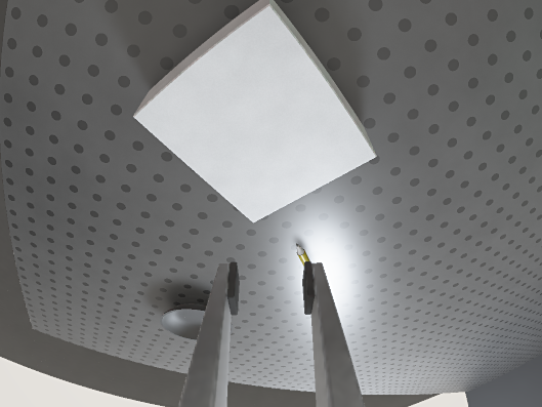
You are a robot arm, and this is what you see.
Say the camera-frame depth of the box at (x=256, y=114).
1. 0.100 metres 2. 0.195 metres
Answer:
2
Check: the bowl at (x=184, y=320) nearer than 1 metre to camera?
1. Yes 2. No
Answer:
1
